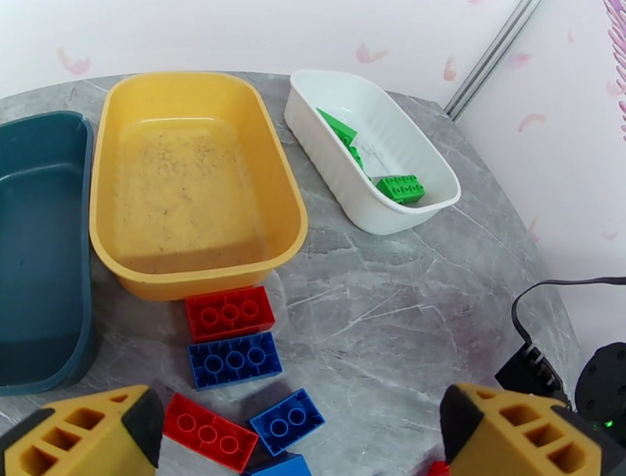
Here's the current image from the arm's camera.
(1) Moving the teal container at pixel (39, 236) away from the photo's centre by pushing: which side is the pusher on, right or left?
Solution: right
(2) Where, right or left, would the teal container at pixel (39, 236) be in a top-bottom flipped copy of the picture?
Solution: left
